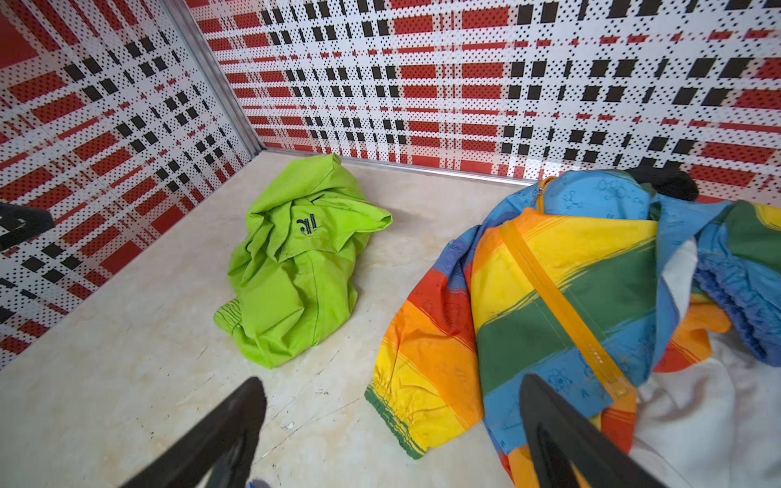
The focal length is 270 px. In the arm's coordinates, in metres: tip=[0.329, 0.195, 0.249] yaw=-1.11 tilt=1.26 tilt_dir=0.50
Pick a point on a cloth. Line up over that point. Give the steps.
Cloth: at (296, 271)
Where the gripper would land: (429, 483)
Offset right in the image ≈ -0.149 m
Offset up in the image ≈ 0.198 m
Image right, in the arm's axes = (cos(yaw), sin(yaw)) = (cos(-1.11), sin(-1.11)) = (0.445, -0.896)
Image up, in the arm's axes = (-sin(yaw), cos(yaw)) = (0.896, 0.445)
Move = offset right × image right + offset up × image up = -0.149 × (0.445, -0.896) + 0.198 × (0.896, 0.445) = (0.111, 0.222) m
Target = tip + move = (0.329, 0.195) + (0.111, 0.222) = (0.440, 0.417) m
Length of the move = √(0.111² + 0.222²) = 0.248 m
Lined up before the move (within 0.02 m)? 0.248 ≥ 0.02, so no
